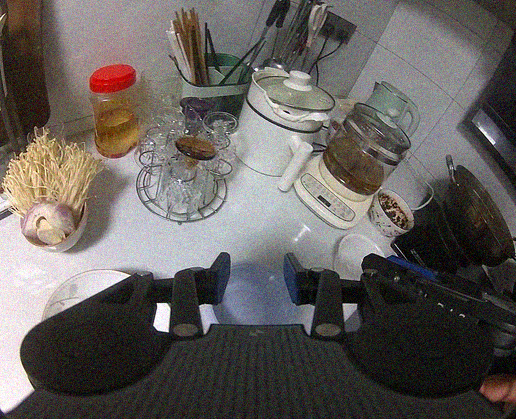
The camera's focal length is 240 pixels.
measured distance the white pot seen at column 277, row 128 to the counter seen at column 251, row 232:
195 mm
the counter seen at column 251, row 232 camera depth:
423 mm
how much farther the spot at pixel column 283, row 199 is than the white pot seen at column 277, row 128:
70 mm
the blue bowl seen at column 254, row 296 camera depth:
350 mm
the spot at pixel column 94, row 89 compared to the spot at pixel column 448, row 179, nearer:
the spot at pixel column 94, row 89
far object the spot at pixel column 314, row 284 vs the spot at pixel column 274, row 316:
the spot at pixel column 274, row 316
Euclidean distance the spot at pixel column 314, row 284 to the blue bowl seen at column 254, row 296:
267 mm
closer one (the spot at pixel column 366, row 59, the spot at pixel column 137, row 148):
the spot at pixel column 137, row 148
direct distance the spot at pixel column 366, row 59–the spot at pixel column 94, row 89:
1018 mm
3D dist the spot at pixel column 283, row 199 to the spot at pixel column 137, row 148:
331 mm
